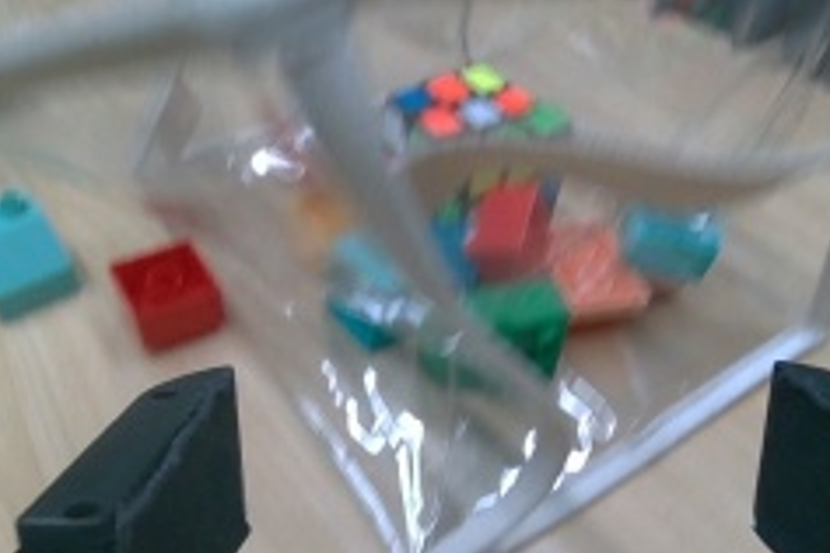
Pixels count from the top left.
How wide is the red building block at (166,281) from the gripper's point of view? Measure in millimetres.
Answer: The red building block at (166,281): about 30 mm.
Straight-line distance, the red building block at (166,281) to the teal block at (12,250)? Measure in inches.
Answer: Approximately 2.3 in.
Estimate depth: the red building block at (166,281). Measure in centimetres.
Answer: Approximately 27.8 cm.
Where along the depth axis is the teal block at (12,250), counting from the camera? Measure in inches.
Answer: 10.9 in.
